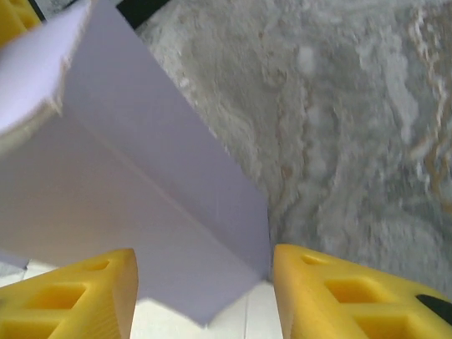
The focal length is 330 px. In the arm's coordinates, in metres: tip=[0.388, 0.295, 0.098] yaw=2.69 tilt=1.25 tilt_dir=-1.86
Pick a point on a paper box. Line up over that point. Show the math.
Paper box: at (78, 157)
Where the gripper would land: (285, 329)
Gap right in the picture: about -0.011 m
Gap up in the picture: about 0.010 m
Picture right, in the arm's axes = (cos(yaw), sin(yaw)) = (cos(2.69), sin(2.69)) = (-0.900, 0.436)
Picture up, in the arm's axes = (-sin(yaw), cos(yaw)) = (-0.436, -0.900)
Move = gap right * picture right + gap up * picture up = -0.011 * (-0.900, 0.436) + 0.010 * (-0.436, -0.900) = (0.006, -0.014) m
Target = tip + move = (0.388, 0.295) + (0.006, -0.014) = (0.394, 0.281) m
Length of the move = sqrt(0.006^2 + (-0.014)^2) = 0.015 m
Lined up before the move (within 0.02 m)? 0.015 < 0.02, so yes
